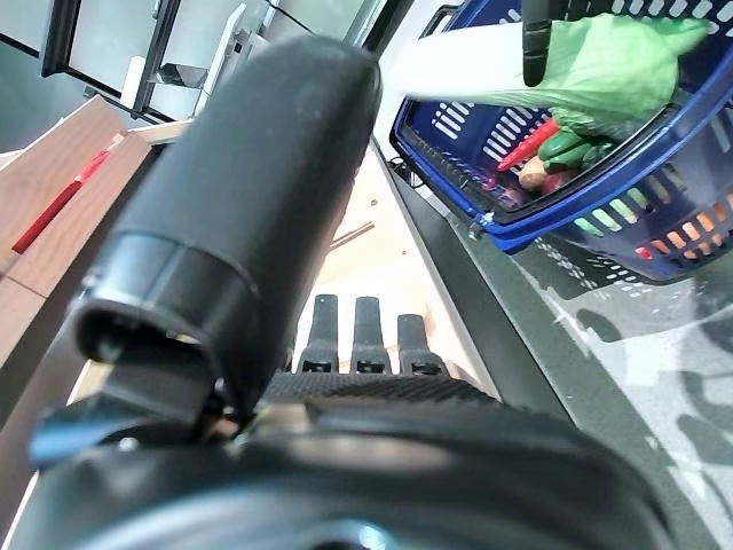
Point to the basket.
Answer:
[596, 219]

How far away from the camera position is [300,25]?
188.3cm

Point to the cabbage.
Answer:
[596,64]
